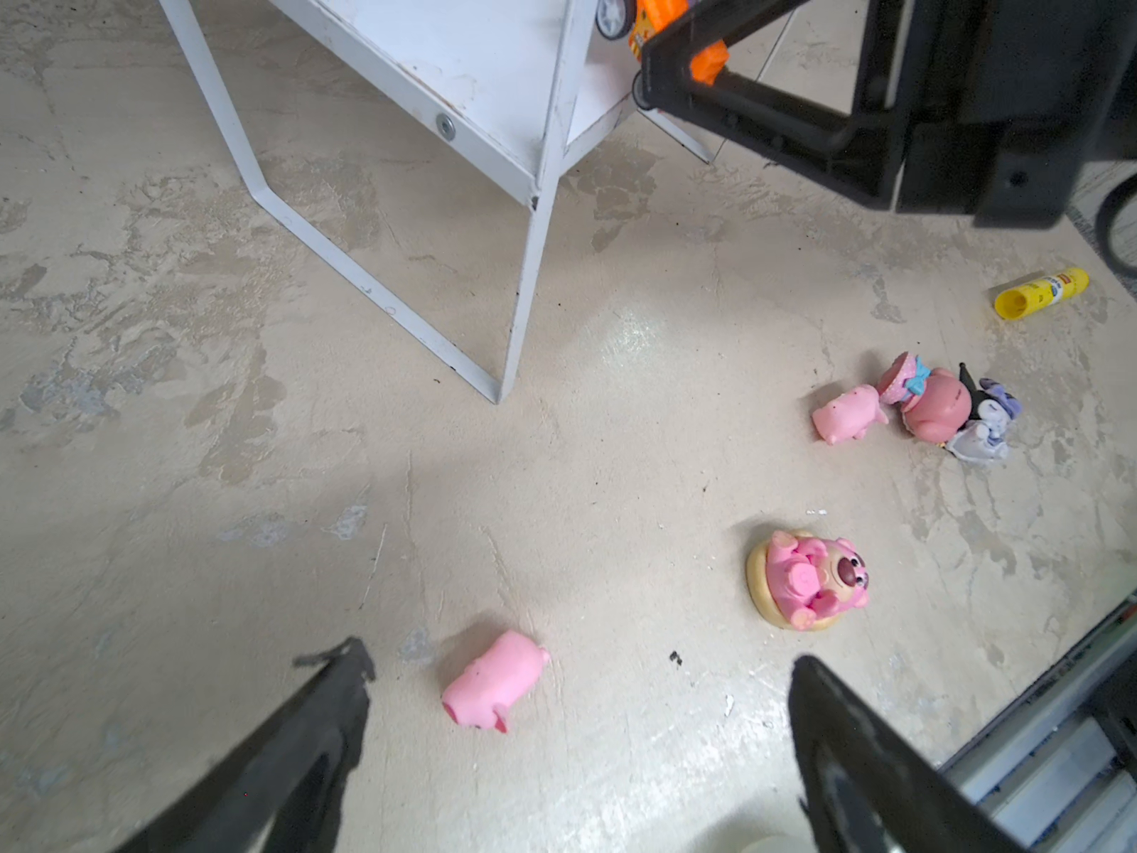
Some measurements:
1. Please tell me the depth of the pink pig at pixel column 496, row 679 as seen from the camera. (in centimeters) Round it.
21cm.
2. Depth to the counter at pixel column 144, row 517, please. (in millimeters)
232mm.
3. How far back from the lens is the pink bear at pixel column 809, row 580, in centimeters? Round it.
26cm.
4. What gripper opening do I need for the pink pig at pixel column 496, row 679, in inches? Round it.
1in.
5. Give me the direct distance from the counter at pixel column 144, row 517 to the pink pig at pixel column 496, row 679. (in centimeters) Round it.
19cm.
